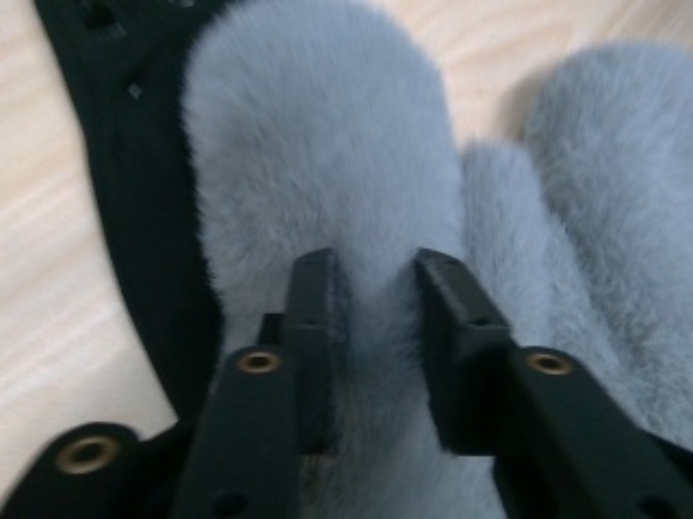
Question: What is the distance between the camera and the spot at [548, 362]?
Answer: 7.0 cm

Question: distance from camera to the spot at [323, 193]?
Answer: 11.4 cm

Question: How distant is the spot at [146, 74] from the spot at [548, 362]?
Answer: 16.2 cm

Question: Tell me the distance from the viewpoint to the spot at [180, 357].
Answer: 13.7 cm

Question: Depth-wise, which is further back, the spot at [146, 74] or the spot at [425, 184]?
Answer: the spot at [146, 74]

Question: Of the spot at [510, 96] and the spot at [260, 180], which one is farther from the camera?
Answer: the spot at [510, 96]

